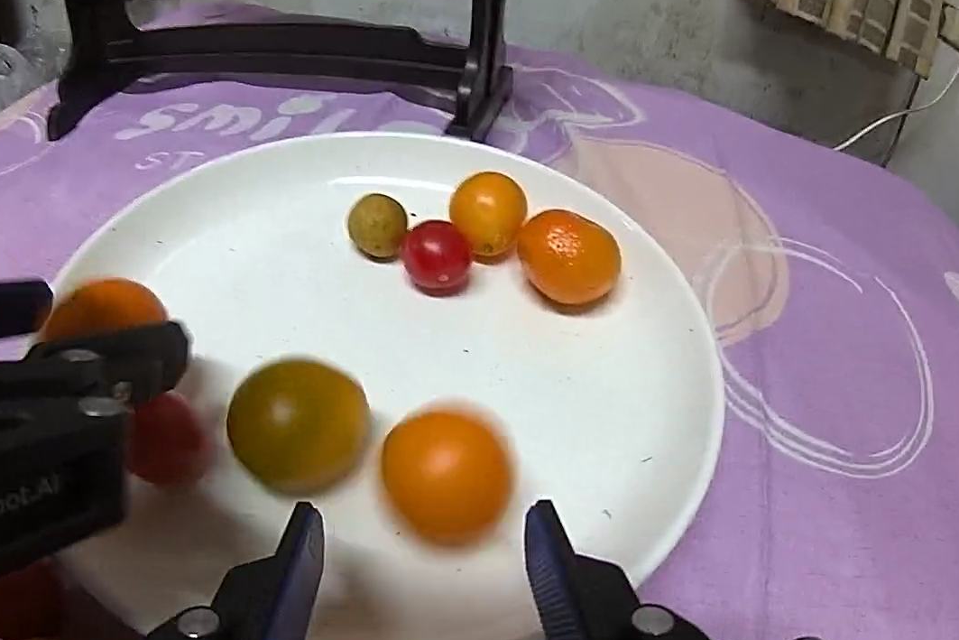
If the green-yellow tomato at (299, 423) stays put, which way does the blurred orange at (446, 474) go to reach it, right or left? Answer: Left
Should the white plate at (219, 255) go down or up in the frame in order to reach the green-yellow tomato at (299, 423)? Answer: Down
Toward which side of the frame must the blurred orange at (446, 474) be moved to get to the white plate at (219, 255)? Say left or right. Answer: Left
